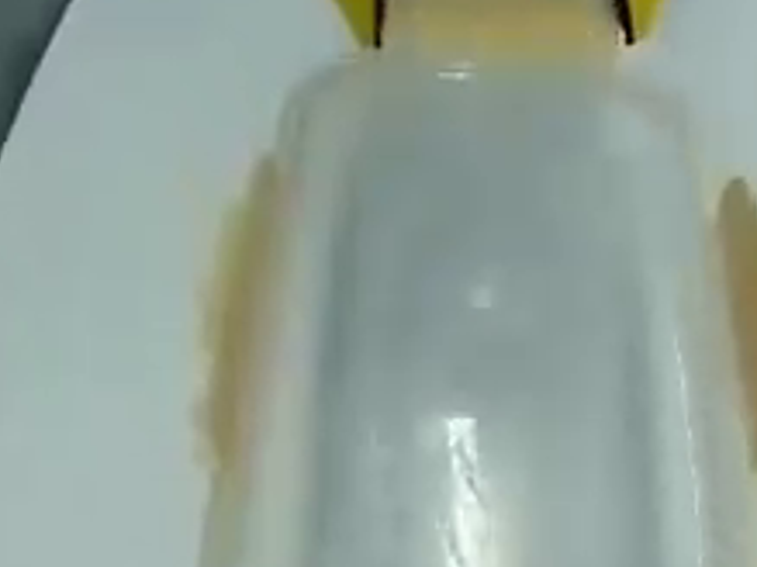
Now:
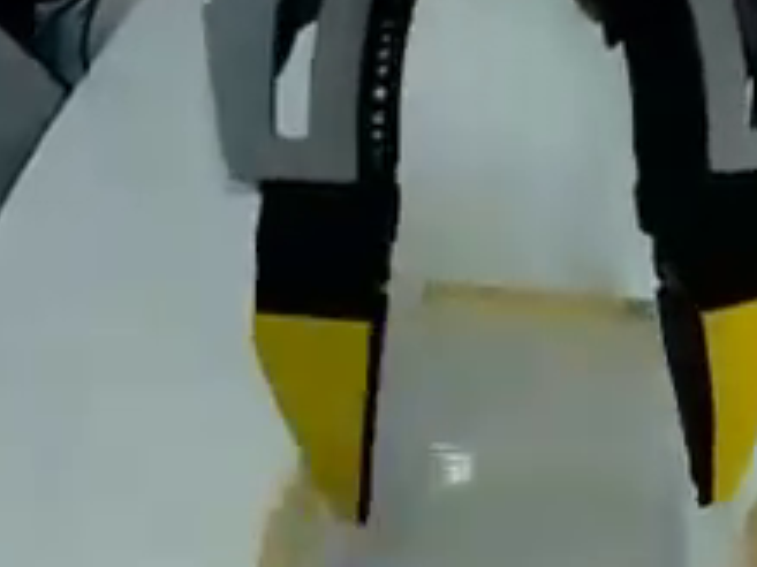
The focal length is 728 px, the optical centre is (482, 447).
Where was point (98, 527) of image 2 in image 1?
[158, 384]
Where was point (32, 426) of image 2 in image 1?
[82, 297]
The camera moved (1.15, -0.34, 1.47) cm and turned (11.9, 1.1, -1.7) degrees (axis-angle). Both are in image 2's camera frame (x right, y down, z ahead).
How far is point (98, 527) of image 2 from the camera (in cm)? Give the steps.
Match in image 1: (158, 384)
Lens distortion: too large to triangulate
Depth ≈ 22.8 cm
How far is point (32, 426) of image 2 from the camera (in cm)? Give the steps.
Match in image 1: (82, 297)
Lens distortion: too large to triangulate
Depth ≈ 24.5 cm
